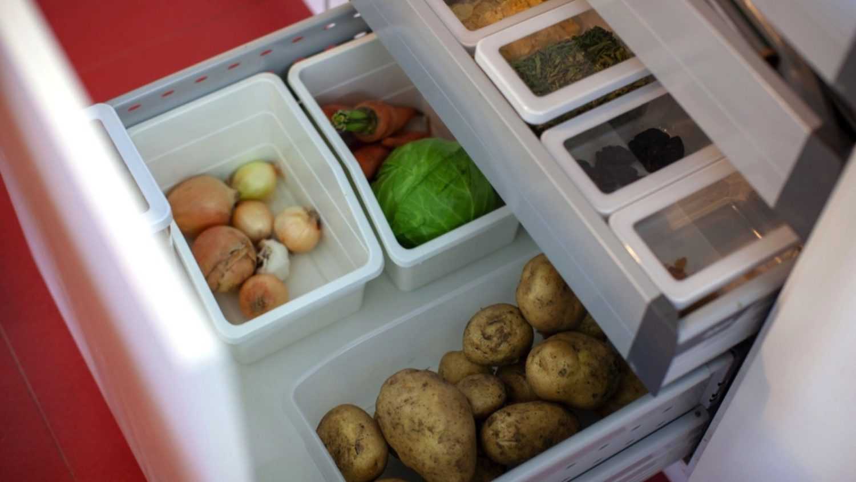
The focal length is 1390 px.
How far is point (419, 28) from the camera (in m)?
1.420
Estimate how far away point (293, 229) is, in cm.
172.4
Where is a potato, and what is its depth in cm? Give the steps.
Position in the image: (573, 370)
Endpoints: (527, 363), (619, 377)
Apparent size = sqrt((619 - 527)^2 + (377 - 363)^2) = 93 px
True size: about 9.9 cm
Distance from the camera = focal length * true size / apparent size = 1390 * 9.9 / 93 = 148.0 cm
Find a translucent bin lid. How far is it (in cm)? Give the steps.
Position in the image: (702, 233)
Endpoints: (625, 245), (786, 224)
Apparent size = sqrt((786 - 625)^2 + (245 - 224)^2) = 162 px
True size: about 14.7 cm
Distance from the camera = focal length * true size / apparent size = 1390 * 14.7 / 162 = 126.1 cm
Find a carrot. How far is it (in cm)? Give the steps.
Position in the image: (373, 120)
Endpoints: (333, 123), (415, 115)
Apparent size = sqrt((415 - 333)^2 + (123 - 115)^2) = 82 px
True size: about 10.5 cm
Distance from the camera = focal length * true size / apparent size = 1390 * 10.5 / 82 = 178.0 cm
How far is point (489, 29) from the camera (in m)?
1.376
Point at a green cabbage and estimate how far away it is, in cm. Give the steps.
Position in the image: (431, 190)
Endpoints: (375, 195), (489, 183)
Apparent size = sqrt((489 - 375)^2 + (195 - 183)^2) = 115 px
True size: about 13.9 cm
Distance from the camera = focal length * true size / apparent size = 1390 * 13.9 / 115 = 168.0 cm
